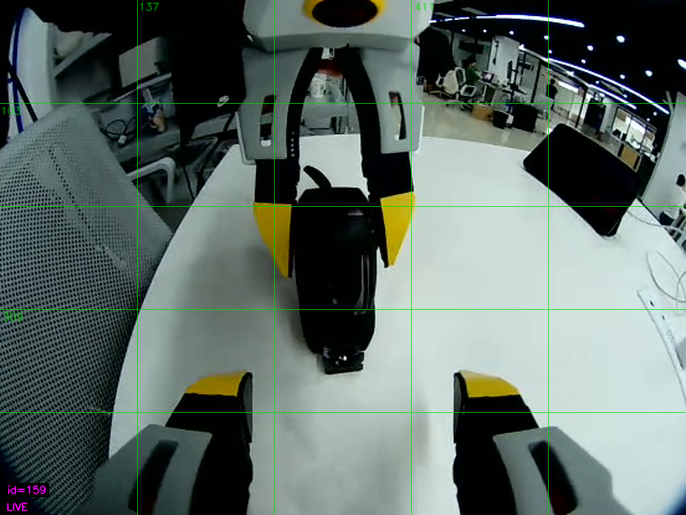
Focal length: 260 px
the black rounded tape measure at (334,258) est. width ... 0.04 m.
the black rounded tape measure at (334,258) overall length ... 0.11 m.
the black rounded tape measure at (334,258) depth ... 0.13 m.
